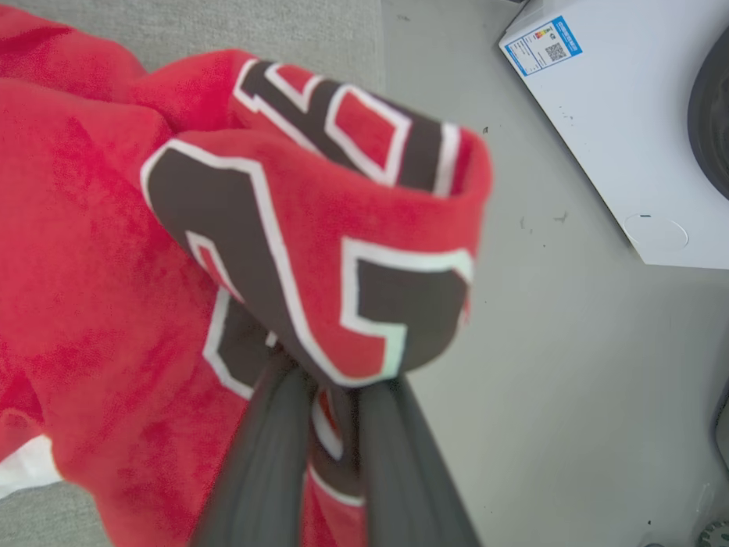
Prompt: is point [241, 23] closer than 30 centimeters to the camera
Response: yes

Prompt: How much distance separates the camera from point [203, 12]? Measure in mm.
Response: approx. 154 millimeters

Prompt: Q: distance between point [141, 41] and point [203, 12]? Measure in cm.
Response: approx. 3.1 centimeters

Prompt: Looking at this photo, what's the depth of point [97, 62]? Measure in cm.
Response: approx. 12.4 centimeters

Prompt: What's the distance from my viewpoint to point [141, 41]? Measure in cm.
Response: approx. 14.1 centimeters

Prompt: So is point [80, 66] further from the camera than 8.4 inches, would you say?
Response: no

